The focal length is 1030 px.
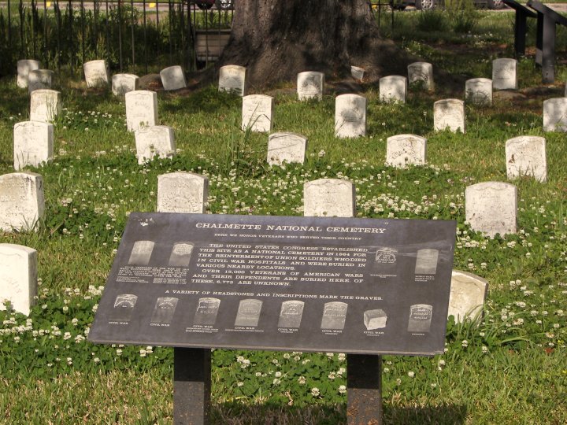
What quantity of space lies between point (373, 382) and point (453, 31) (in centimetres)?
1810

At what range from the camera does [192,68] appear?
57.6 ft

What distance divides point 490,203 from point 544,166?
6.49ft

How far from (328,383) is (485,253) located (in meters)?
2.68

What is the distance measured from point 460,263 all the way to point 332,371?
2.23 metres

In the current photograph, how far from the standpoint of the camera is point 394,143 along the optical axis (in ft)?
35.1

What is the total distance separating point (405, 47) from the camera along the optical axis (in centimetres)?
1830

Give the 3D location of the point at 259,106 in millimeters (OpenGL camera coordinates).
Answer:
(-294, 1297, -12594)

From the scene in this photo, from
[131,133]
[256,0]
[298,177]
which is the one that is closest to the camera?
[298,177]

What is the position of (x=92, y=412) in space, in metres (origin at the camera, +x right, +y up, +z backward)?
(-1.04, -1.10, -5.62)

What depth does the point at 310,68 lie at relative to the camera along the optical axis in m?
15.1

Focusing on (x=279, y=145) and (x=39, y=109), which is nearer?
(x=279, y=145)

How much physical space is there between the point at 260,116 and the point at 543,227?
189 inches

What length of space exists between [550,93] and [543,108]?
2867mm

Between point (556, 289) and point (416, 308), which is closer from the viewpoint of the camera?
point (416, 308)

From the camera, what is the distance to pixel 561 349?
624cm

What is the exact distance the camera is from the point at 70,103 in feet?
46.2

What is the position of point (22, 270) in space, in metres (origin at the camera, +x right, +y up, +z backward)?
(-1.71, -0.38, -6.73)

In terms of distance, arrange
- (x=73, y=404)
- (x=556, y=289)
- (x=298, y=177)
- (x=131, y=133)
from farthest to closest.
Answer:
(x=131, y=133) > (x=298, y=177) > (x=556, y=289) > (x=73, y=404)

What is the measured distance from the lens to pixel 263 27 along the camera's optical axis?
15.1 meters

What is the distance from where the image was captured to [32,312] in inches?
266

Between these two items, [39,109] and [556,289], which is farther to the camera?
[39,109]

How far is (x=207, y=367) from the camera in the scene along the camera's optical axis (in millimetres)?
4859
